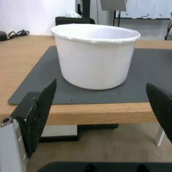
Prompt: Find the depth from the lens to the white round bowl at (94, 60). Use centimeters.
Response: Roughly 23.6cm.

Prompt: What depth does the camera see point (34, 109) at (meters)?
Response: That's 0.089m.

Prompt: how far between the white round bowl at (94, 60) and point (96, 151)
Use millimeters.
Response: roughly 981mm

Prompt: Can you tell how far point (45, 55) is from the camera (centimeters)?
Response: Point (45, 55) sits about 46.5cm away.

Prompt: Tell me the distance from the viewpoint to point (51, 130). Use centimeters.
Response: 112.3cm, roughly.

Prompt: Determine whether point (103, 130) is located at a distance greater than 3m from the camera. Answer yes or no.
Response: No

